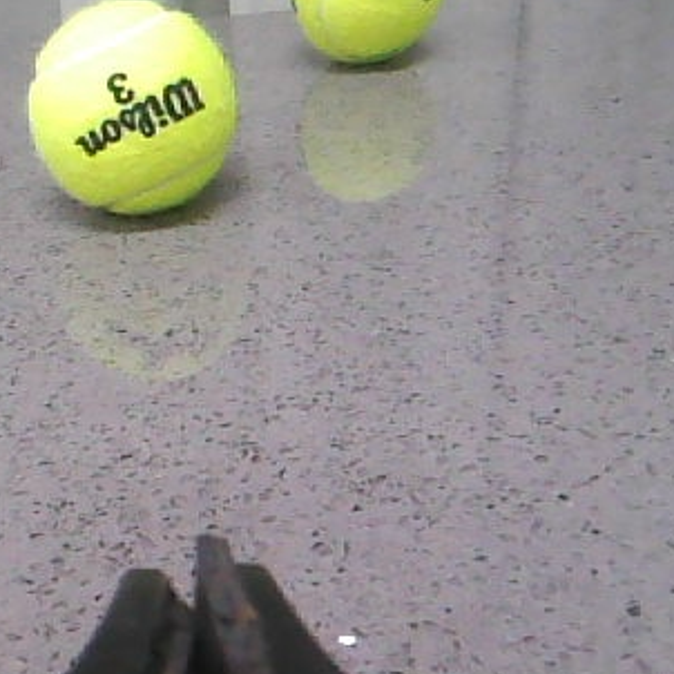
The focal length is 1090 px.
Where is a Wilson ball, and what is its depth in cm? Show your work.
Location: (135, 106)
Opposite edges: (107, 208), (158, 4)
Span in pixels = √((158 - 107)² + (208 - 4)²) = 210 px
Real span ≈ 6.5 cm
Distance = focal length × real span / span in pixels = 1090 × 6.5 / 210 = 33.7 cm
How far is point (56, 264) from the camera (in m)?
0.341
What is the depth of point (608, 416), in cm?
24.2
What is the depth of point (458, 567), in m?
0.204
